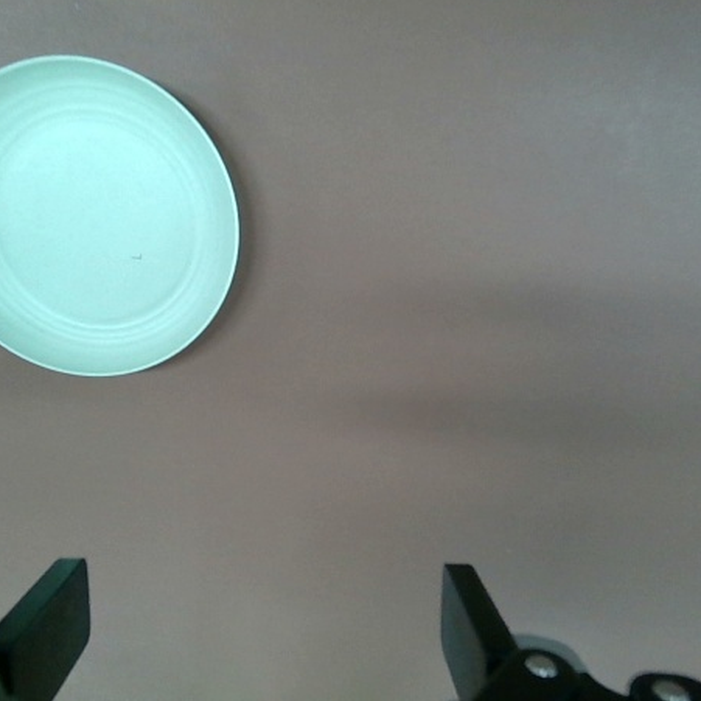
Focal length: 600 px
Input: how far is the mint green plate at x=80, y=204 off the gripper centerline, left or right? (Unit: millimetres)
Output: Approximately 158 mm left.
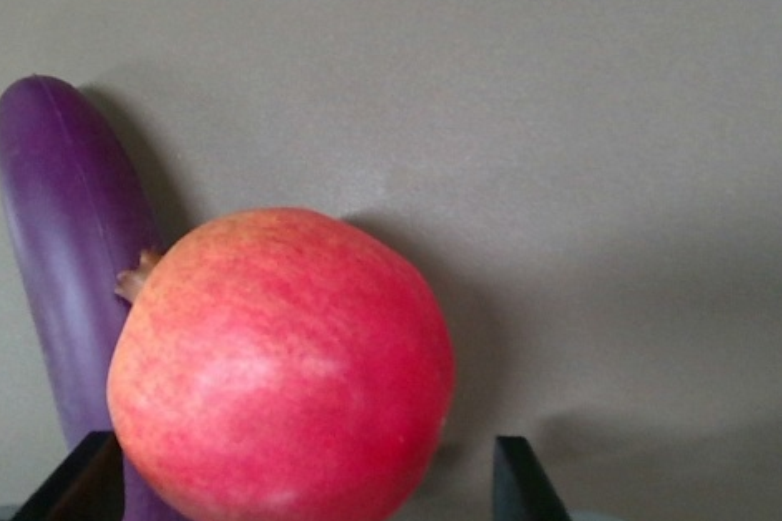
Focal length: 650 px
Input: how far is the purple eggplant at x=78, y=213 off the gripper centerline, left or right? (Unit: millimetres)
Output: Approximately 67 mm left.
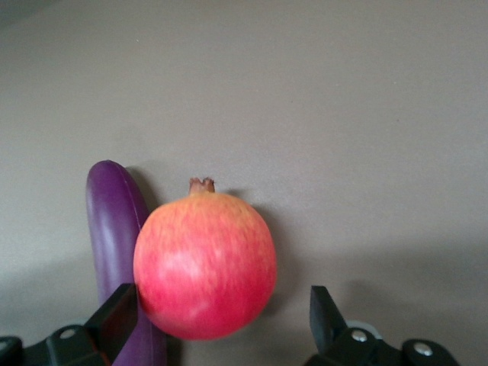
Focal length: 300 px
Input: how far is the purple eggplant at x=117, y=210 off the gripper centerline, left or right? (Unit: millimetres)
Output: Approximately 73 mm left.
